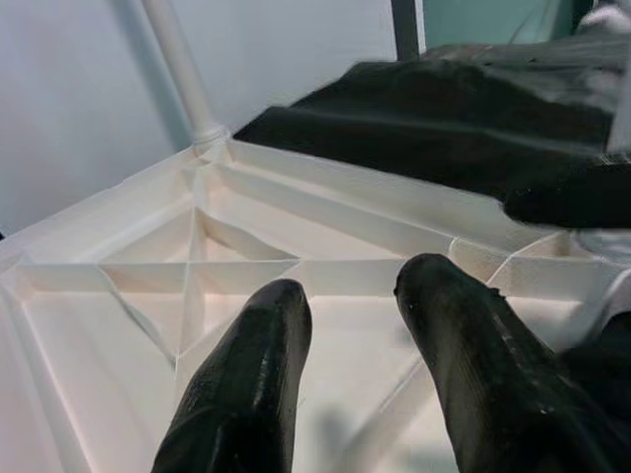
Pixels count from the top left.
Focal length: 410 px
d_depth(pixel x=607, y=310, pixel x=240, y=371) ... 0.14m.
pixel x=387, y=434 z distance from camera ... 0.18m.
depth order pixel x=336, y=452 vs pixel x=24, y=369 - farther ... Pixel x=24, y=369.
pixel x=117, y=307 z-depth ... 0.31m.
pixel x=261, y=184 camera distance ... 0.41m.
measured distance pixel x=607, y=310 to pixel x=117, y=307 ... 0.32m.
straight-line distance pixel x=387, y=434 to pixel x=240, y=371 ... 0.15m.
